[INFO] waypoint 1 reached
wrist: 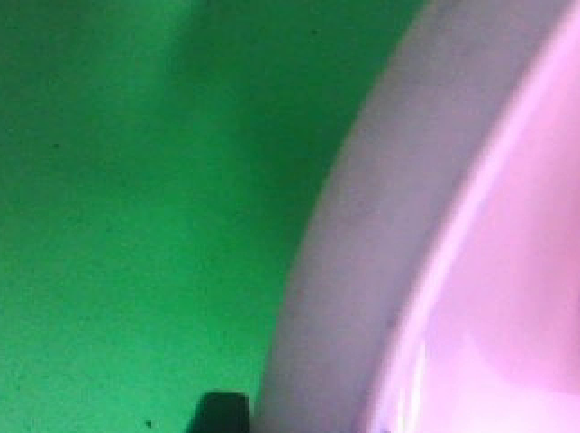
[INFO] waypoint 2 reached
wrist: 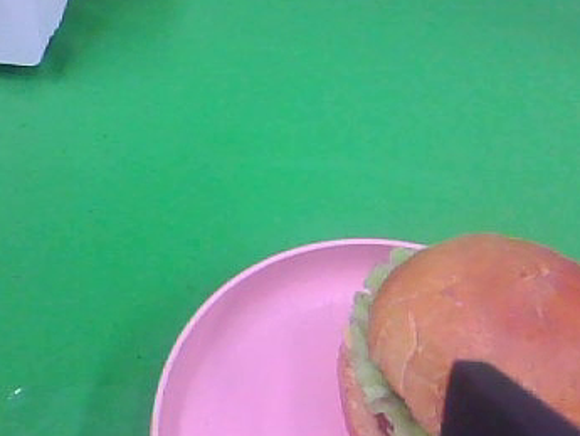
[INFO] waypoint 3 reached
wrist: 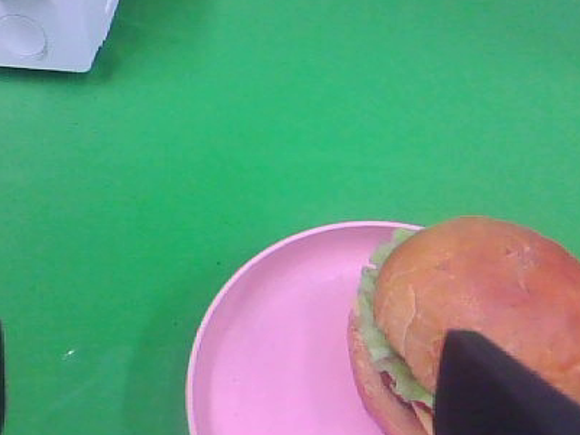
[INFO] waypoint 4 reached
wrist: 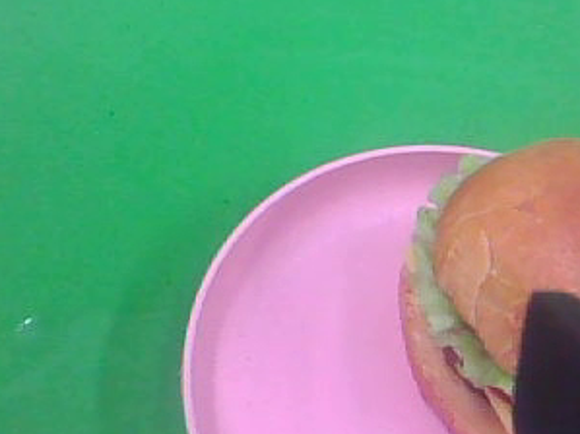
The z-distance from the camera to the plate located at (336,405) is 38.5 cm.
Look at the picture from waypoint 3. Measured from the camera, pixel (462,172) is 49.7 cm away.
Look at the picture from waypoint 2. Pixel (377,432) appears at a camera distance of 36.2 cm.
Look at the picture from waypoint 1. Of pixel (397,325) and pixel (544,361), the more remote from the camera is pixel (544,361).
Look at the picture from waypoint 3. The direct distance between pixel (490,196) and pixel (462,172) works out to 2.4 cm.
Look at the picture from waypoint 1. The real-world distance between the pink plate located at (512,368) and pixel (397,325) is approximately 7.9 cm.
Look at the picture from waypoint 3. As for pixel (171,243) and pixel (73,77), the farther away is pixel (73,77).
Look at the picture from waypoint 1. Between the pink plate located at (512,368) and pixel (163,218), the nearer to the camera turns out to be the pink plate located at (512,368).
